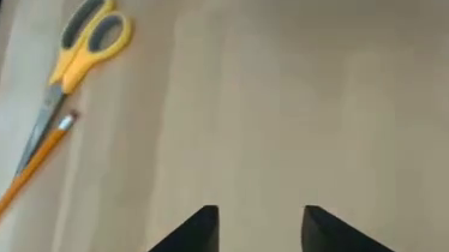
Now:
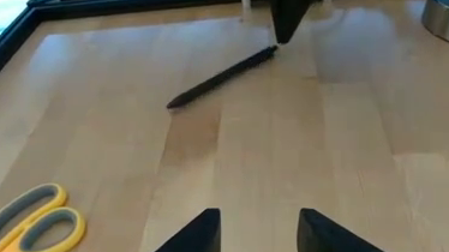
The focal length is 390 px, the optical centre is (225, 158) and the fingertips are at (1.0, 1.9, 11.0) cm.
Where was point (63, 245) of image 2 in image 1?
[118, 43]
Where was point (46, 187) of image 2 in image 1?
out of view
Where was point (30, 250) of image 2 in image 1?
[97, 49]
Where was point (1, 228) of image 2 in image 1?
[74, 34]
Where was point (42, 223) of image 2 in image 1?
[100, 27]
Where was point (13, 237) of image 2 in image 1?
[82, 41]
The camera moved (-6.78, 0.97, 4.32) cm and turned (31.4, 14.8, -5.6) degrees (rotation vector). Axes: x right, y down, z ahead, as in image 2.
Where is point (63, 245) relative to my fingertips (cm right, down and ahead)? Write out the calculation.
Same point in image 1: (118, 43)
Lens distortion: small
Corrected for the turn = (118, 43) rotated by (-31.4, -14.8, 5.6) degrees = (2, 246)
Disparity in x = 2 − 63 = -61 px
Pixels from centre = 2 − 225 = -223 px
Depth = (focal length × move right − pixels from centre × move ahead) ÷ disparity = (390 × (-6.78) − (-223) × 4.32) ÷ (-61) = (-2644.2 − (-963.36)) ÷ (-61) = -1680.84 ÷ (-61) = 27.6 cm
Right of the camera = (x − centre x) × depth ÷ focal length = (63 − 225) × 27.6 ÷ 390 = -11.5 cm
Down from the camera = (y − centre y) × depth ÷ focal length = (245 − 158) × 27.6 ÷ 390 = 6.2 cm
Offset = (right, down, depth) − fingertips = (-11.5, 6.2, 27.6) − (1.0, 1.9, 11.0) = (-12.5, 4.3, 16.6) cm
Would the fingertips close on that exact spot? no
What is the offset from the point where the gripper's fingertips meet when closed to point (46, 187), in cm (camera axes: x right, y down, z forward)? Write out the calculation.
Same point in image 1: out of view, so can't triangulate
Estimated depth ≈ 31.4 cm
Right of the camera = (x − centre x) × depth ÷ focal length = (46 − 225) × 31.4 ÷ 390 = -14.4 cm
Down from the camera = (y − centre y) × depth ÷ focal length = (187 − 158) × 31.4 ÷ 390 = 2.3 cm
Offset = (right, down, depth) − fingertips = (-14.4, 2.3, 31.4) − (1.0, 1.9, 11.0) = (-15.4, 0.4, 20.4) cm
Would the fingertips close on that exact spot? no
